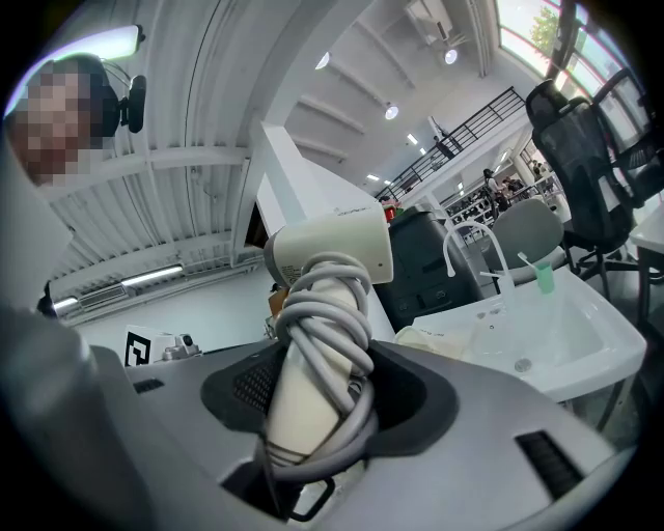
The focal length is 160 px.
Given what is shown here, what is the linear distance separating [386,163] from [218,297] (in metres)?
7.323

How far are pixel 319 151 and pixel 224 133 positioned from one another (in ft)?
14.438

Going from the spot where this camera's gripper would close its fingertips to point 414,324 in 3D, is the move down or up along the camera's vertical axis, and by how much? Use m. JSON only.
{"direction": "down", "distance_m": 0.255}

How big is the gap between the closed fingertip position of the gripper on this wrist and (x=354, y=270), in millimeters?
53

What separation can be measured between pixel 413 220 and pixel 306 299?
0.855 metres

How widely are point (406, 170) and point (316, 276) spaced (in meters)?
7.053

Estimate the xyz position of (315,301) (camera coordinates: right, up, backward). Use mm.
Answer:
(-10, -24, -97)

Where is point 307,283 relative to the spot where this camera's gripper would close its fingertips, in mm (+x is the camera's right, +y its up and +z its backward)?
(-10, 38, -4)

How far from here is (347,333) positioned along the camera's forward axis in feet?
0.307

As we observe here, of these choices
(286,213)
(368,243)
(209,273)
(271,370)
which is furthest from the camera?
(209,273)

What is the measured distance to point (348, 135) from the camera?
177.03 inches

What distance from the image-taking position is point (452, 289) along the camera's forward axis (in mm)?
692

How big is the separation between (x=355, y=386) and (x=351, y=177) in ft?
22.439

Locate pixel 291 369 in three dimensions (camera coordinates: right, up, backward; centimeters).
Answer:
(-2.5, -6.6, -8.4)

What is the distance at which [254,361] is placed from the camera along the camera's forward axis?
7.1cm

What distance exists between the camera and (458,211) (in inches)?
177.88

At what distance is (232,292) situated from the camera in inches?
149.98

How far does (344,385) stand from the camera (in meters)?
0.079

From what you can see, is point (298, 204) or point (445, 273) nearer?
point (445, 273)

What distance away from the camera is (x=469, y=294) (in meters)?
0.657

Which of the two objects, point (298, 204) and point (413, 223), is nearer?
point (413, 223)

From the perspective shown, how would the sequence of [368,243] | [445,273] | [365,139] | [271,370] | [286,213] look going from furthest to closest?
[365,139], [286,213], [445,273], [368,243], [271,370]

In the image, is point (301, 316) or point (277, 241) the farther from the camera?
point (277, 241)

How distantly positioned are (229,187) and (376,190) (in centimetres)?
602.7

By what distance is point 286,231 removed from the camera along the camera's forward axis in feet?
0.453

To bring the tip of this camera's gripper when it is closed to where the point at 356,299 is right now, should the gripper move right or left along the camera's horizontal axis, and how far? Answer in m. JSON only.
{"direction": "right", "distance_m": 0.025}

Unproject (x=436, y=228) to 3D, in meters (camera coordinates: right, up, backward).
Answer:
(0.558, 0.180, -0.733)
